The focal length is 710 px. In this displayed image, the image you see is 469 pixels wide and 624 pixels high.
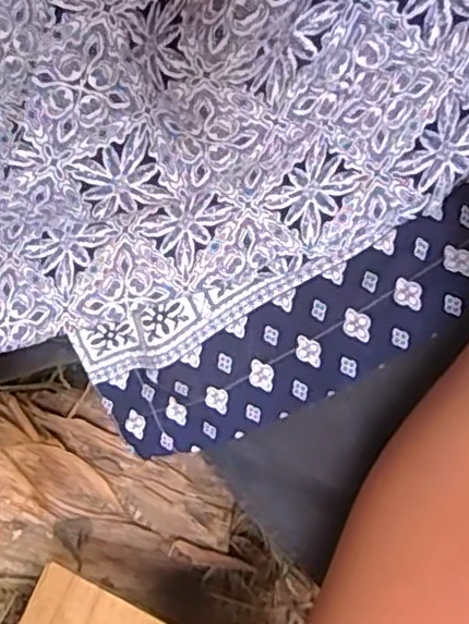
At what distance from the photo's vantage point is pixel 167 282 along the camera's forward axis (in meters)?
0.270

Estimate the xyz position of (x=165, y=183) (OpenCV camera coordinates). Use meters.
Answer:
(-0.023, -0.043, 0.231)

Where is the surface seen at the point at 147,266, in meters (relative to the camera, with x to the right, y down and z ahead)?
(-0.034, -0.018, 0.269)

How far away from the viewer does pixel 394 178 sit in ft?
0.856

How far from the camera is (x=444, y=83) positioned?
256 mm

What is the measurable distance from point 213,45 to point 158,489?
37.5 centimetres

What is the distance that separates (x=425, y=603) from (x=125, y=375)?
0.156 meters

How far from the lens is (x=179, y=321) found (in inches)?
12.09

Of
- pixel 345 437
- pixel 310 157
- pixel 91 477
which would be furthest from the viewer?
pixel 91 477

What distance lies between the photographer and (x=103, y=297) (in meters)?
0.272

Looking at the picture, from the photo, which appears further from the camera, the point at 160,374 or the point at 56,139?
the point at 160,374

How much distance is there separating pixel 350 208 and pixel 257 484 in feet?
0.481

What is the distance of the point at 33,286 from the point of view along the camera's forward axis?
0.876 feet

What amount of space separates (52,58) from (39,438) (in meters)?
0.333

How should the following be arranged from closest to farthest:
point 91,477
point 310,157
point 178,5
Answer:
1. point 178,5
2. point 310,157
3. point 91,477

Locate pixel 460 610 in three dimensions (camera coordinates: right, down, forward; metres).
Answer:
(0.070, 0.094, 0.245)

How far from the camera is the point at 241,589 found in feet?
1.594

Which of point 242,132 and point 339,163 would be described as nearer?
point 242,132

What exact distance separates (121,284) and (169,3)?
0.365ft

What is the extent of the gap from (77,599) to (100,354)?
0.173 meters

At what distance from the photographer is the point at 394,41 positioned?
212 millimetres

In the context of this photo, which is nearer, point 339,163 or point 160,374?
point 339,163

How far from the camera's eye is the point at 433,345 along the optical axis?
0.300 m
